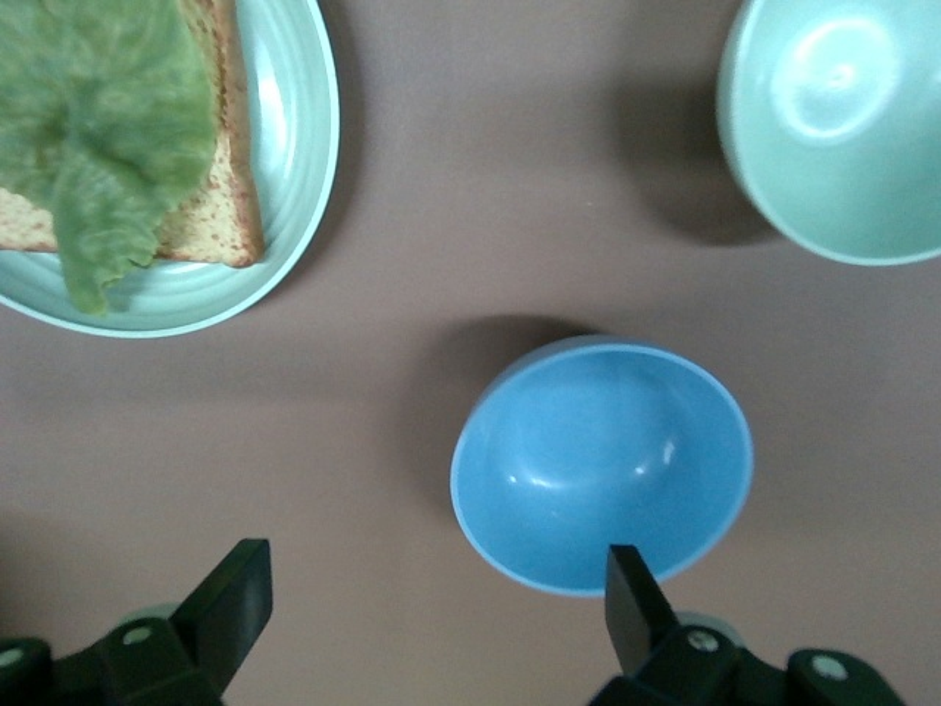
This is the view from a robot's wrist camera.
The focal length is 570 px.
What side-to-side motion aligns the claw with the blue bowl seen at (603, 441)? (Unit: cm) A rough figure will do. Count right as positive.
+8
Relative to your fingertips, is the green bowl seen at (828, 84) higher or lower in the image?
Higher
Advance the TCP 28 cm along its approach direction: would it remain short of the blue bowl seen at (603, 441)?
No
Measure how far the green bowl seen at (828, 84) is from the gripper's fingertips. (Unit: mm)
248
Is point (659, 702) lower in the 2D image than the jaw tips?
Yes
